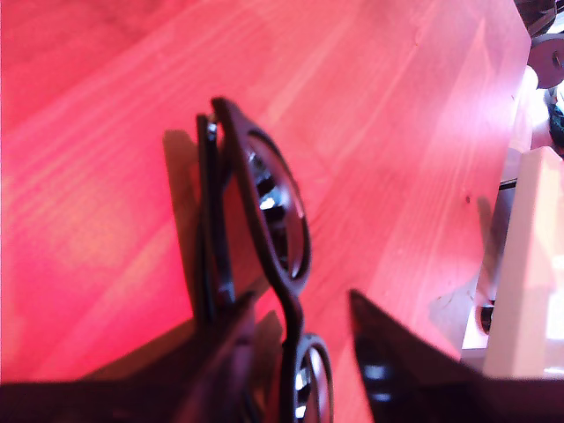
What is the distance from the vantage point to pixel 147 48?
13.3 centimetres

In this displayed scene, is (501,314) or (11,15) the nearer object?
(11,15)

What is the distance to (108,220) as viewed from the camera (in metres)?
0.115

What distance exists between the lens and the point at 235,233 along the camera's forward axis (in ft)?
0.464

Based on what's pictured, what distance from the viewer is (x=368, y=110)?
214 mm

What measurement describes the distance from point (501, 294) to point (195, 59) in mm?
272

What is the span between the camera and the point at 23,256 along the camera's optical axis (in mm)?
100

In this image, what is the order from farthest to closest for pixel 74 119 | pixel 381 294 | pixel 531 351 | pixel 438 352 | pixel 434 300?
pixel 531 351 → pixel 434 300 → pixel 381 294 → pixel 74 119 → pixel 438 352

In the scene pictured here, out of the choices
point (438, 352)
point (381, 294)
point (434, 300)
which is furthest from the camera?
point (434, 300)

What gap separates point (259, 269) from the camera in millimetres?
146

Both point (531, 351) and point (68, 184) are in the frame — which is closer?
point (68, 184)

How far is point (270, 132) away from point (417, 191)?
0.108 m

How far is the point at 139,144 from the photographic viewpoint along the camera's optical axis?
0.411 ft

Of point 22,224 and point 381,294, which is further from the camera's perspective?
point 381,294

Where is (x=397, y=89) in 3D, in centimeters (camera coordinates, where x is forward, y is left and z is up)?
(23.8, -6.5, 7.6)

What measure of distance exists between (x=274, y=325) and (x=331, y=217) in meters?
0.057

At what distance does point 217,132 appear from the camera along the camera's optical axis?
0.421 ft

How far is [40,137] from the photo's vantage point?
10.7 cm

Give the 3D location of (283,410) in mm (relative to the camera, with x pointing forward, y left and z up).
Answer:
(127, 2, -62)

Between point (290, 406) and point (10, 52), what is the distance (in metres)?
0.130

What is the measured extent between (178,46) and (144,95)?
0.084 ft

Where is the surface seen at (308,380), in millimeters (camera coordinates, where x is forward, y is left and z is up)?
(137, -7, -56)

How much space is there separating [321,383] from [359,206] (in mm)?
83
